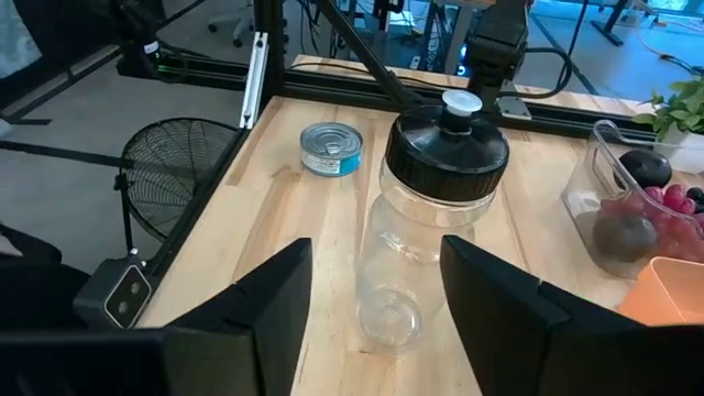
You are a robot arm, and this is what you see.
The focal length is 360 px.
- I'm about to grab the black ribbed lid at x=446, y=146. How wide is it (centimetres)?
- About 6.3 centimetres, judging by the image.
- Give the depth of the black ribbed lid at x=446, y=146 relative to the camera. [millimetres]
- Maybe 184 millimetres.
